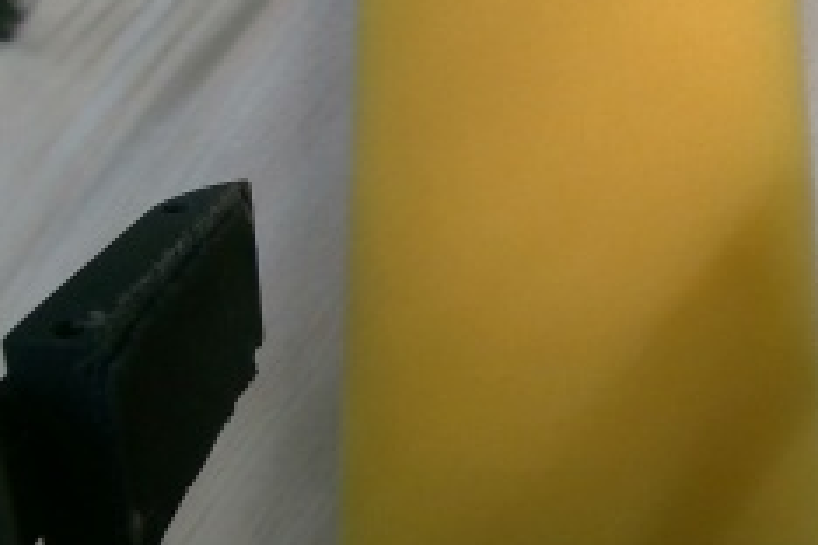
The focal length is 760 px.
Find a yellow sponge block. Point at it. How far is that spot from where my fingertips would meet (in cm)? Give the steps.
Where the fingertips would meet: pixel (554, 222), depth ≈ 11.4 cm
Yellow sponge block: pixel (589, 393), depth ≈ 10.7 cm
Ahead = object depth - fingertip depth = 10.7 - 11.4 = -0.7 cm
Right of the fingertips ≈ 0.4 cm
Down from the fingertips ≈ 2.4 cm
Straight-line distance = √(ahead² + right² + down²) = √((-0.7)² + 0.4² + 2.4²) = 2.5 cm
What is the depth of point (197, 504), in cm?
13.5
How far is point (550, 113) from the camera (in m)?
0.11
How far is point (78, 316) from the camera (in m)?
0.07
